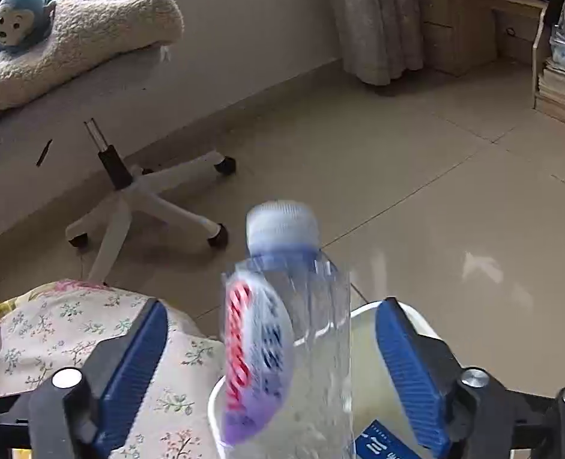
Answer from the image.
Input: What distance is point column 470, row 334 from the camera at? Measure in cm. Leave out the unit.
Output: 57
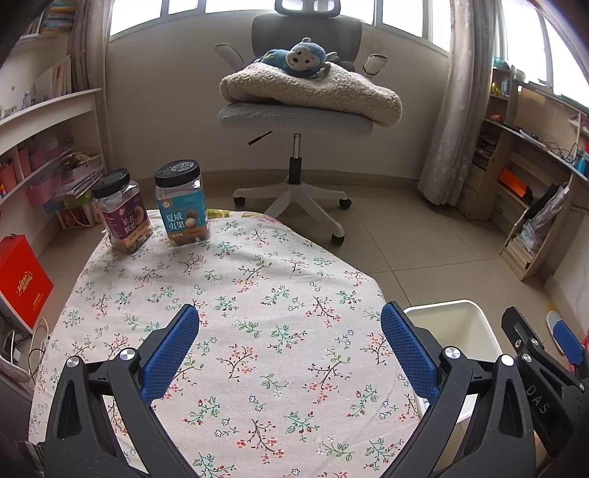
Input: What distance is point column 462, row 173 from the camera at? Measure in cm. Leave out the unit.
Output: 109
